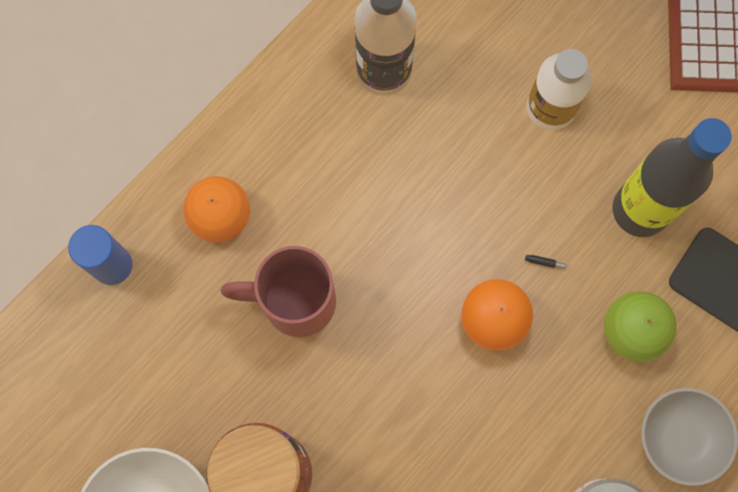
the bottle @ (670, 179)/the spot at pixel (729, 251) closer to camera	the bottle @ (670, 179)
the spot at pixel (67, 83)/the cylinder @ (100, 254) closer to camera	the cylinder @ (100, 254)
depth to the plug @ (544, 261)	105.4 cm
camera-to-mug @ (290, 290) distance	105.2 cm
the spot at pixel (616, 217) camera distance	106.7 cm
Euclidean the plug @ (544, 261)–the bottle @ (670, 179)	17.9 cm
